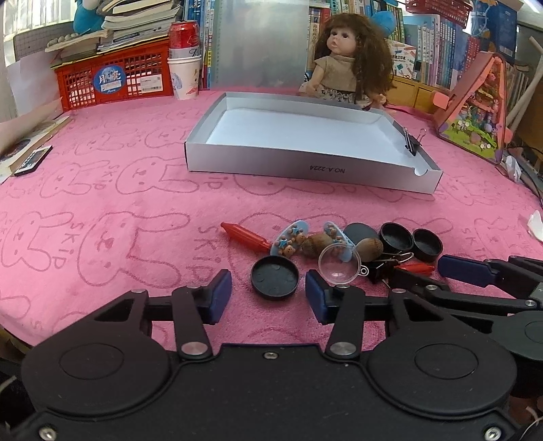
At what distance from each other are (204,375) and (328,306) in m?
0.059

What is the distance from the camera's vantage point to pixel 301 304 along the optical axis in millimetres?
161

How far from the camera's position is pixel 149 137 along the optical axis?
1.102 ft

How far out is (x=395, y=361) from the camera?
0.165 ft

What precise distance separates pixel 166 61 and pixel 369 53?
0.446 metres

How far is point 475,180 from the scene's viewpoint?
0.325 m

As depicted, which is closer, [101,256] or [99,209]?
[101,256]

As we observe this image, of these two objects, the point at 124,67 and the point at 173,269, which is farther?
the point at 124,67

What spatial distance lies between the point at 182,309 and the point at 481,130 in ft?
2.059

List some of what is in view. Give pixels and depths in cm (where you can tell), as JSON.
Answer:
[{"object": "red basket", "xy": [112, 81], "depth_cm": 49.0}, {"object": "empty silver tray", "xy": [305, 166], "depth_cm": 25.6}, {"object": "black cap", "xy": [275, 282], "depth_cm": 16.8}, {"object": "clear dome", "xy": [339, 265]}, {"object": "red crayon", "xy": [244, 236], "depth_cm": 19.1}, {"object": "paper cup", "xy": [185, 77], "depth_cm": 46.4}]

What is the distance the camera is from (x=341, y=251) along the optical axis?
178 millimetres

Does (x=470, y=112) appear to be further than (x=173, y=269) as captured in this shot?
Yes

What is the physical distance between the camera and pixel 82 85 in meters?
0.479

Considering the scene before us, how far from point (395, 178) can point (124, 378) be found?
0.947 feet

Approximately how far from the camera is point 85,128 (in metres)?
0.381

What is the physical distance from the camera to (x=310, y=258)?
0.624 feet

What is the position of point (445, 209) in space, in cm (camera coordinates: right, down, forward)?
(21.2, -0.5, 25.4)

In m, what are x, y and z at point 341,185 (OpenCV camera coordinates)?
(0.078, -0.031, 0.266)
